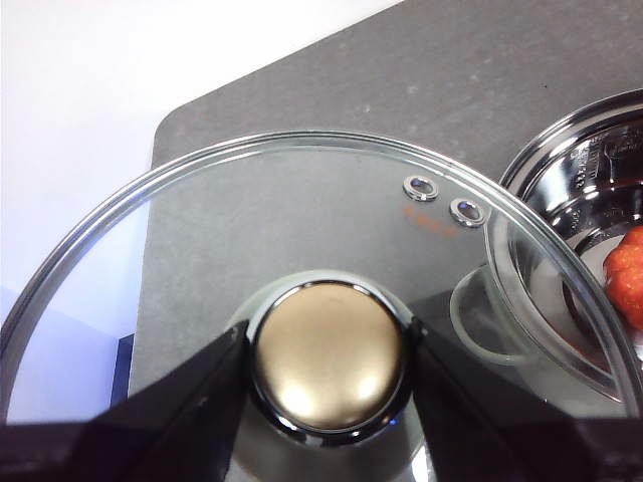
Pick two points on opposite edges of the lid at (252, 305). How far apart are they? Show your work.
Physical size ≈ 21.4 cm
Edge pixels: (15, 305), (610, 305)
Size in the image = 610 - 15 = 595 px
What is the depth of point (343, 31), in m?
0.780
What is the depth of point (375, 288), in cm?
11.8
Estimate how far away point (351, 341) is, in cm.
11.0
